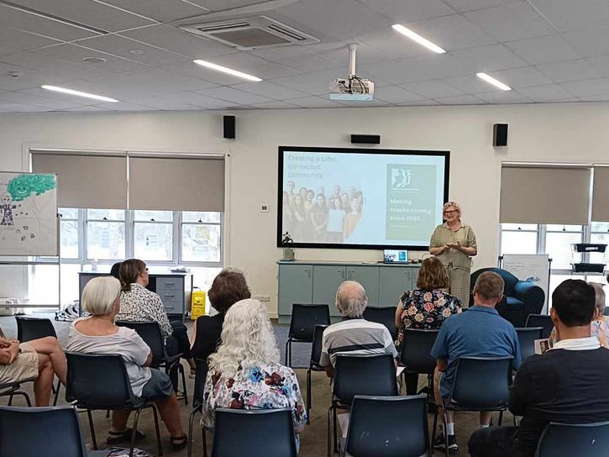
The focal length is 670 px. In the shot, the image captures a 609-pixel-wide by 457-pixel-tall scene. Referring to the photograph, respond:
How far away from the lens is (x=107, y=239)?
11.4m

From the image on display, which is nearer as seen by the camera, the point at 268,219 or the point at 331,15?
the point at 331,15

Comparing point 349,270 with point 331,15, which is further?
point 349,270

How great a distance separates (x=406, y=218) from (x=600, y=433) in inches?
307

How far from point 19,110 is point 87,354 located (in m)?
8.31

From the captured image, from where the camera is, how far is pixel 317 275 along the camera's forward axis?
10.1m

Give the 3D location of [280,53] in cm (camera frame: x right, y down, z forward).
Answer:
(-24, -184, 736)

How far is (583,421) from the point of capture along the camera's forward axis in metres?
2.70

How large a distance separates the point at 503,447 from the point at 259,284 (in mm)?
8045

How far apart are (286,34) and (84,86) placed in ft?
12.7

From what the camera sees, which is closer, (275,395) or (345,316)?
(275,395)

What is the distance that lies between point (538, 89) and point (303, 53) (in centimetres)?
357

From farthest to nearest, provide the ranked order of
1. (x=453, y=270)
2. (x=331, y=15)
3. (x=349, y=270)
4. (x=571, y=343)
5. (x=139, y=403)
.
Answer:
(x=349, y=270), (x=453, y=270), (x=331, y=15), (x=139, y=403), (x=571, y=343)

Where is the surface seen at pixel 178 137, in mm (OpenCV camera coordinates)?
(-1985, -1433, 11080)

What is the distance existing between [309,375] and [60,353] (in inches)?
70.7

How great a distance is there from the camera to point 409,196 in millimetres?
10409

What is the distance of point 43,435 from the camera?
2903 mm

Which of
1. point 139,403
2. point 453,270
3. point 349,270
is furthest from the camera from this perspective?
point 349,270

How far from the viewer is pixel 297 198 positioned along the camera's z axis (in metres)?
10.7

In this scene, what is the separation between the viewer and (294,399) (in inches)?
130

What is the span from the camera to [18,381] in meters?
4.60

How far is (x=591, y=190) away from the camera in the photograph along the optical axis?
10.0m

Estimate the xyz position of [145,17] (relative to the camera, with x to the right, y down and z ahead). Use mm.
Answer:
(-1376, -1839, 6205)
